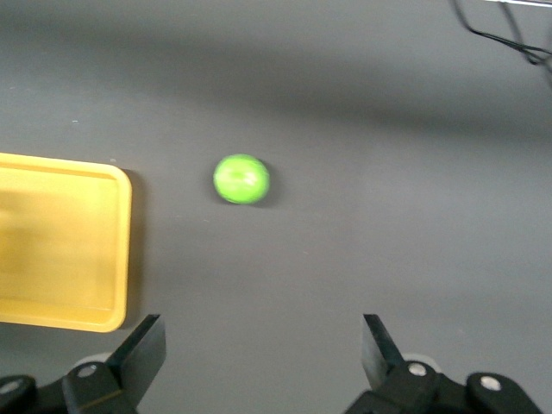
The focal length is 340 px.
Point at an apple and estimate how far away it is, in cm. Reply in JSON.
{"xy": [242, 178], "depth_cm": 44.9}
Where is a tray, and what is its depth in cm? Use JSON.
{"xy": [61, 249], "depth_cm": 53.6}
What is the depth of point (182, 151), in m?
0.517
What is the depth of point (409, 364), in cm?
10.9
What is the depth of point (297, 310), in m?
0.548
